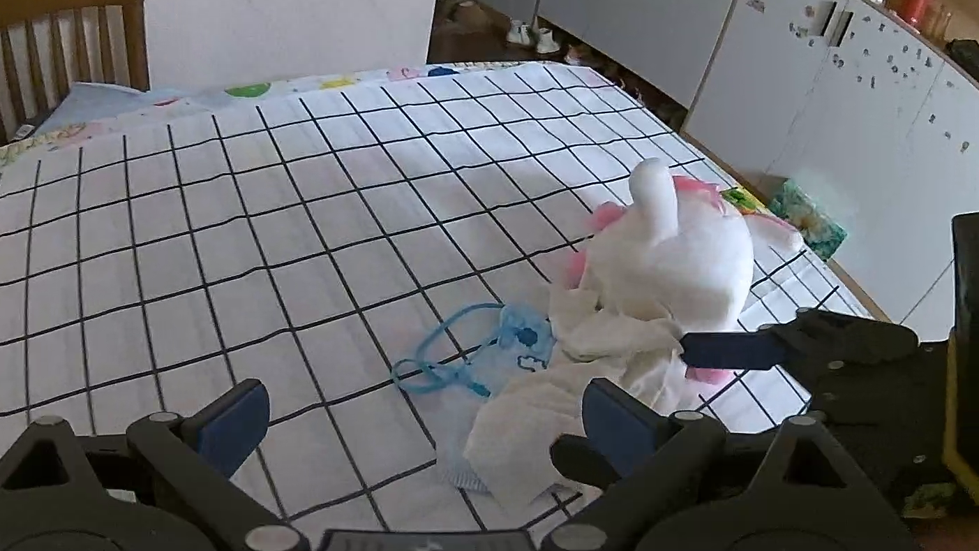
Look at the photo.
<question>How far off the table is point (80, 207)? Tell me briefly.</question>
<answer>Its height is 0.0 cm.</answer>
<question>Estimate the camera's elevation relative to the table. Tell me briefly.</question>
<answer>It's 22.3 cm up.</answer>
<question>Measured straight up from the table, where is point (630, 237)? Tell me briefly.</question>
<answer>Its height is 6.4 cm.</answer>
